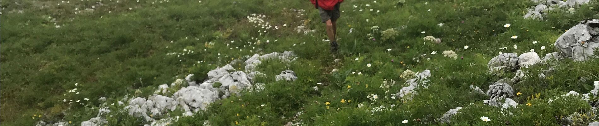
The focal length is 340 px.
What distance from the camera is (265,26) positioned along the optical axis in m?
12.5

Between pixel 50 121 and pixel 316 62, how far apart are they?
678 centimetres

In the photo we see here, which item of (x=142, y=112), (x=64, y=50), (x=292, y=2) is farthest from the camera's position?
(x=292, y=2)

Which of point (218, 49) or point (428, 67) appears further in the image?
point (218, 49)

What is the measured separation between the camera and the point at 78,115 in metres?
8.32

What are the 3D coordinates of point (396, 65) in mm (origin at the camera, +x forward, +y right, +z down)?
(7430, 2104, 58)

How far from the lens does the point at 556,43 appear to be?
6.03m

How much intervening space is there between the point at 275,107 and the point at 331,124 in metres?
1.89

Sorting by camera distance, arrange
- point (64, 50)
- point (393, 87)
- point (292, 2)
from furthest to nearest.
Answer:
1. point (292, 2)
2. point (64, 50)
3. point (393, 87)

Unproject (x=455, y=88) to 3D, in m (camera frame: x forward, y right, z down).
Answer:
(5.61, 2.55, 0.41)

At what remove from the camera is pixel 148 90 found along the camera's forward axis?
29.2 feet

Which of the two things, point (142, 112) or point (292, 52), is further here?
point (292, 52)

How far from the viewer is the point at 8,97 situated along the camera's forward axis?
973 centimetres

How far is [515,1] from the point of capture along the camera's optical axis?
353 inches

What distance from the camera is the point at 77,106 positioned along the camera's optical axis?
889 centimetres

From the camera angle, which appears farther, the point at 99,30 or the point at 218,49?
the point at 99,30

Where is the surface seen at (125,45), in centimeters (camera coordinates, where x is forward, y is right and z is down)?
(1207, -612, -60)

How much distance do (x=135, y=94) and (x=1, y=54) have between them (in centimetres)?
690

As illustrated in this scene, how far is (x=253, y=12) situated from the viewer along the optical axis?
560 inches

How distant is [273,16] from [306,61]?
5.16 m

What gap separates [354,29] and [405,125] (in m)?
5.60

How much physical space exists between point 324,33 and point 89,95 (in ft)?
22.4

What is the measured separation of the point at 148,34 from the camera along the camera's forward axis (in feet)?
41.8
